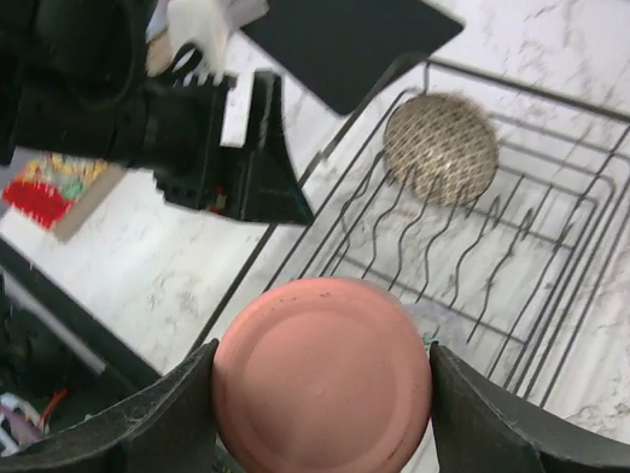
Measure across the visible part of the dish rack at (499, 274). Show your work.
Actual size ≈ 33.6 cm
Edges: (325, 149), (607, 270)
Size in pixels = √((607 − 325)² + (270 − 149)²) = 307 px
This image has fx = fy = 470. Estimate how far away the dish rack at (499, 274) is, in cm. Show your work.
Distance from the camera = focal length × actual size / size in pixels = 470 × 33.6 / 307 = 51.4 cm
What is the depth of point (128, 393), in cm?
50.1
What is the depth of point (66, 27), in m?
0.215
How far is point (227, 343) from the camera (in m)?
0.127
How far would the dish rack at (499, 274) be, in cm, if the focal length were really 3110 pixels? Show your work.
Distance from the camera = focal length × actual size / size in pixels = 3110 × 33.6 / 307 = 340.4 cm
